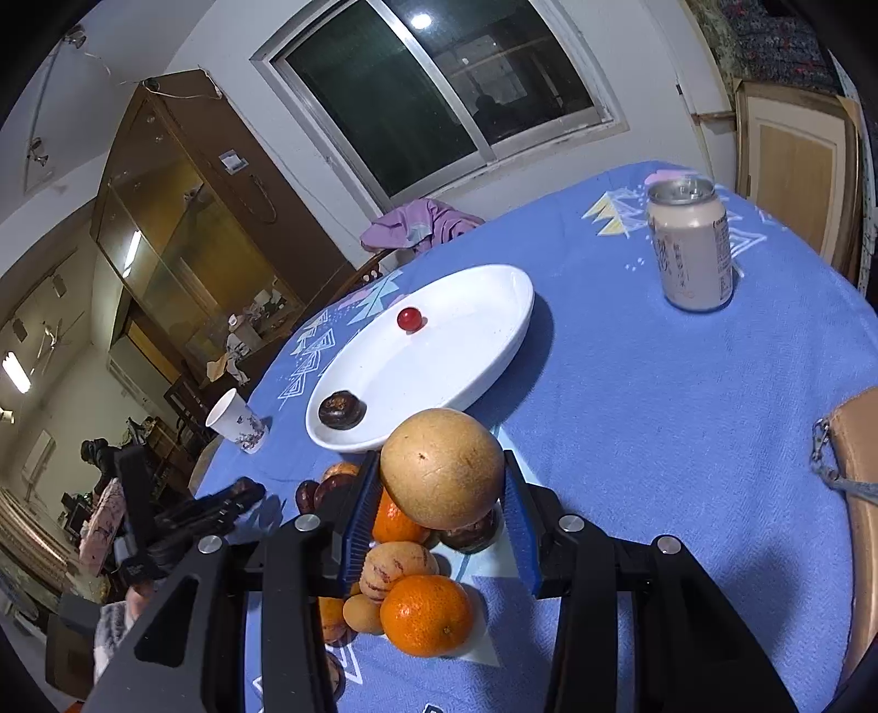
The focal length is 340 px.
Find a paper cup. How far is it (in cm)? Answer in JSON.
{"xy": [233, 419], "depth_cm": 41.1}
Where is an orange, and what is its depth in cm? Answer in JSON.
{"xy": [425, 612], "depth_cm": 12.6}
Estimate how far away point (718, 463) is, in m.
0.130
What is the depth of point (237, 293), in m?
1.378
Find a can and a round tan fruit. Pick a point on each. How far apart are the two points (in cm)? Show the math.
Can: at (687, 211), depth ≈ 15.6 cm
Round tan fruit: at (440, 459), depth ≈ 10.5 cm
Gap across the image ≈ 20.6 cm
Depth gap = 15.6 − 10.5 = 5.1 cm
Distance = √(gap across the image² + depth gap²) = √(20.6² + 5.1²) = 21.2 cm
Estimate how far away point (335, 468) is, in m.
0.258
